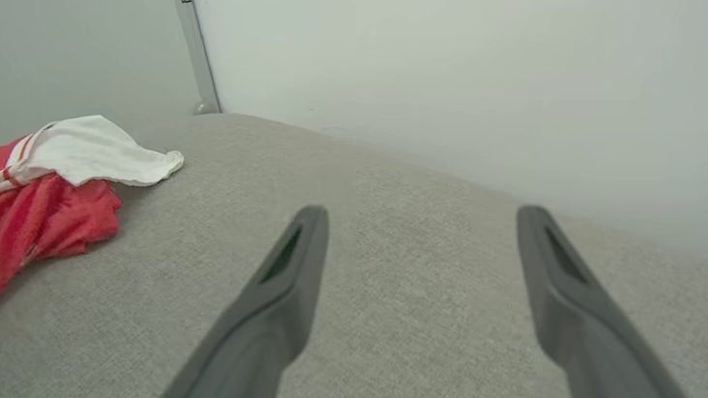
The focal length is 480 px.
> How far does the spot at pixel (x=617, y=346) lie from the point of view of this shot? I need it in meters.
0.067 m.
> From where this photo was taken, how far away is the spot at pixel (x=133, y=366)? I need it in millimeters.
260 mm.
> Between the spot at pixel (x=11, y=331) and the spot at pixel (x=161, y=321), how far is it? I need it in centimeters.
8.8 cm.
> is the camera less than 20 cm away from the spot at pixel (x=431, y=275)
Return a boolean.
False
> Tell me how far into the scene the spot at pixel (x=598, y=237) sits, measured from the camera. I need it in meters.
0.335 m.
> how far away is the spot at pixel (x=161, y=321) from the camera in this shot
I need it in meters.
0.286 m.
